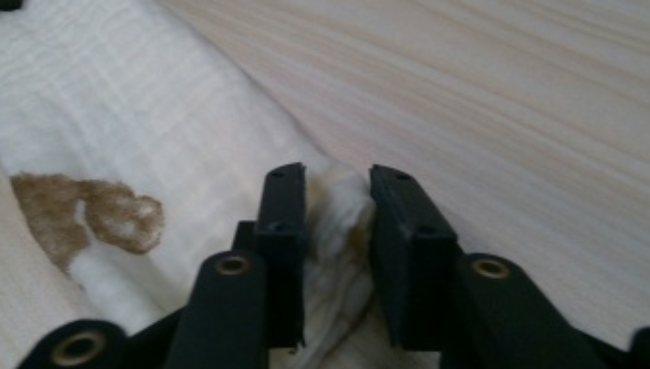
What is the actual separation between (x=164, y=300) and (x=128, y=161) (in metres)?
0.04

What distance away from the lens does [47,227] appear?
3.74 inches

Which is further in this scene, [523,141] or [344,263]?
[523,141]

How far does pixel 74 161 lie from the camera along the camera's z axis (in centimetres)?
11.2

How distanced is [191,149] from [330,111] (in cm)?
4.8

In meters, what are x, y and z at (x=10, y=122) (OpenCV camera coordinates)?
(-0.102, -0.020, 0.127)

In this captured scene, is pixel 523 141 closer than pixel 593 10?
Yes

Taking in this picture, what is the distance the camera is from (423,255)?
2.77 inches

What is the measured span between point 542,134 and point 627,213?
2.9 centimetres

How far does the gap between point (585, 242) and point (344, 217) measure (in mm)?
66

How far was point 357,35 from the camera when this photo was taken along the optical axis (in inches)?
5.84

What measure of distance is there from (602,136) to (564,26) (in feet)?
0.14

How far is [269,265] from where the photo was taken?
0.229ft

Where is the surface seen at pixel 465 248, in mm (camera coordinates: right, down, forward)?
(36, 16, 112)

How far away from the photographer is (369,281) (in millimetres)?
88

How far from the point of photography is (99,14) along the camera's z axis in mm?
151

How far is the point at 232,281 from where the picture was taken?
2.49 inches

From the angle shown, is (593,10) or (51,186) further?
(593,10)

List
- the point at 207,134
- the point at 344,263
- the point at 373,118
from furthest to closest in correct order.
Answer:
the point at 373,118
the point at 207,134
the point at 344,263

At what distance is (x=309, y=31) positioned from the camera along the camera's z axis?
15.1cm

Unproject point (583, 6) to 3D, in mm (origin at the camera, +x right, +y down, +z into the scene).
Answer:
(88, -61, 146)

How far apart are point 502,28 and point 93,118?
0.14 m

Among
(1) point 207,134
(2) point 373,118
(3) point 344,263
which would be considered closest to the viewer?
(3) point 344,263
